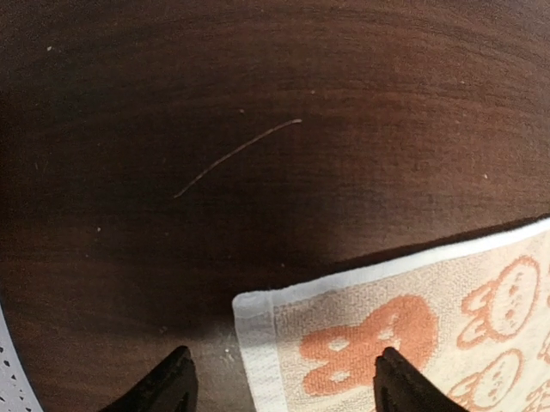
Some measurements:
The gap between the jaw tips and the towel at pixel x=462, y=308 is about 9.0 cm.
